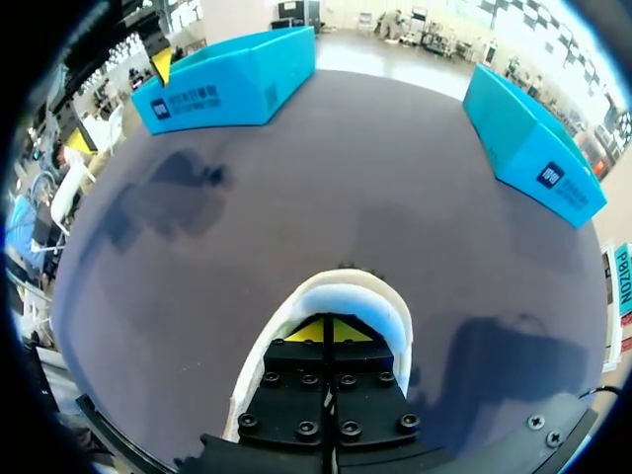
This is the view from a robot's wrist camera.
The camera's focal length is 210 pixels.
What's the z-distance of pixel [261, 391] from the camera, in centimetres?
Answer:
Looks like 6 centimetres.
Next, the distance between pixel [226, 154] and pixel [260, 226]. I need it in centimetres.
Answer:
15 centimetres or so.
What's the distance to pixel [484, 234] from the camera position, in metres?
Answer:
That's 0.22 metres.
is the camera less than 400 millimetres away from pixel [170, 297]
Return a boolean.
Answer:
true
